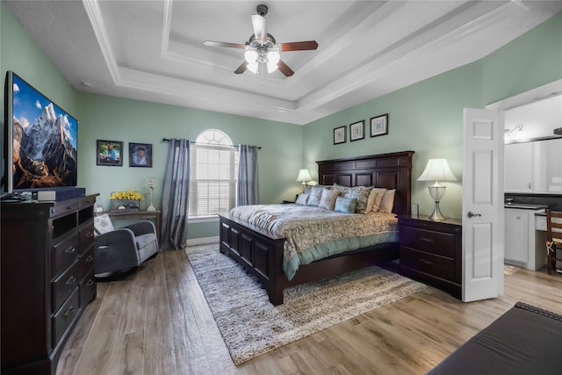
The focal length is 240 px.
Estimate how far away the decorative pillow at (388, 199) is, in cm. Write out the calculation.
Edge pixels: (391, 189), (385, 212)
Actual size ≈ 36.8 cm
Apparent size = sqrt((391 - 385)^2 + (212 - 189)^2) = 24 px
Distance = focal length * actual size / apparent size = 240 * 36.8 / 24 = 368.0 cm
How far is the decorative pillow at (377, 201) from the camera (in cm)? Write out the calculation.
Edge pixels: (380, 188), (370, 212)
Actual size ≈ 40.0 cm
Apparent size = sqrt((380 - 370)^2 + (212 - 188)^2) = 26 px
Distance = focal length * actual size / apparent size = 240 * 40.0 / 26 = 369.2 cm
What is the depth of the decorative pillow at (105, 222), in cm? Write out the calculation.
Edge pixels: (98, 215), (105, 233)
Actual size ≈ 26.9 cm
Apparent size = sqrt((105 - 98)^2 + (233 - 215)^2) = 19 px
Distance = focal length * actual size / apparent size = 240 * 26.9 / 19 = 339.8 cm
